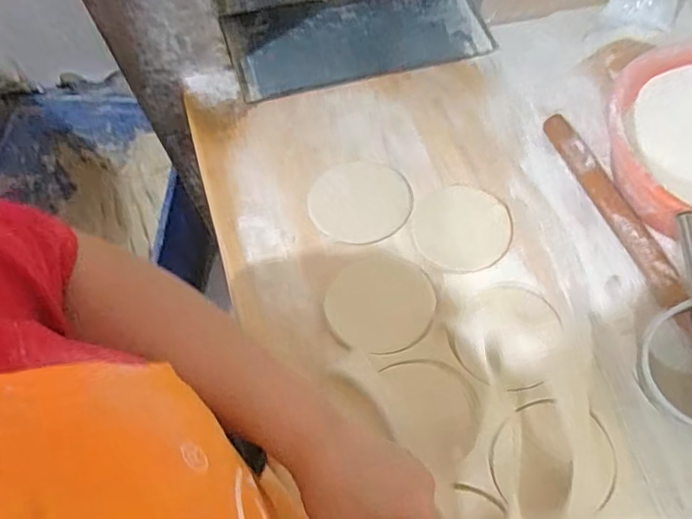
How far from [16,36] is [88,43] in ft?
0.486

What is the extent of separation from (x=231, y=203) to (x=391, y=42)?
0.361m

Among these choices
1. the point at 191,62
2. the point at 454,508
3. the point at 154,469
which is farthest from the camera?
the point at 191,62

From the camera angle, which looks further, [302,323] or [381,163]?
[381,163]

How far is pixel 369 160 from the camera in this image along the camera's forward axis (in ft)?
2.305

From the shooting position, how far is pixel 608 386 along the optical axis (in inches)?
21.45

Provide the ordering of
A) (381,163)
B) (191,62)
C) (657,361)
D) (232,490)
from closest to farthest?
(232,490) < (657,361) < (381,163) < (191,62)

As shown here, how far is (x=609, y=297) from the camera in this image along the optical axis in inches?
23.29

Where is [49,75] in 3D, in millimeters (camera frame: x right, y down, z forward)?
(-739, -461, 1494)

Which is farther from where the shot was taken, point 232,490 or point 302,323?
point 302,323

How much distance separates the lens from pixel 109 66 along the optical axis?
1496 mm

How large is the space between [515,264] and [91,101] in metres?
1.349

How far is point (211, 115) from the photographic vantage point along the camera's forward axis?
75.2 cm

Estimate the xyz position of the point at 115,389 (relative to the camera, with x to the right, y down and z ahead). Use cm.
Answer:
(-10.0, 5.8, 24.7)

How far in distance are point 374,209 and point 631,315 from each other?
1.064 ft

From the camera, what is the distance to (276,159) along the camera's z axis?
708 millimetres

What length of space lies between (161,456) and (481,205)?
0.513 m

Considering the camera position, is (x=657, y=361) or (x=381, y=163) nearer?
(x=657, y=361)

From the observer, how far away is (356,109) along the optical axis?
74.8cm

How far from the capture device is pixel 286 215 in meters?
0.672

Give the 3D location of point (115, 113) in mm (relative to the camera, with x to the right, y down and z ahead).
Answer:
(-619, -393, 1581)

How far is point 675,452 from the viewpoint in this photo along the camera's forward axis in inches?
20.10

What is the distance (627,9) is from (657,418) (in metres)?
0.615
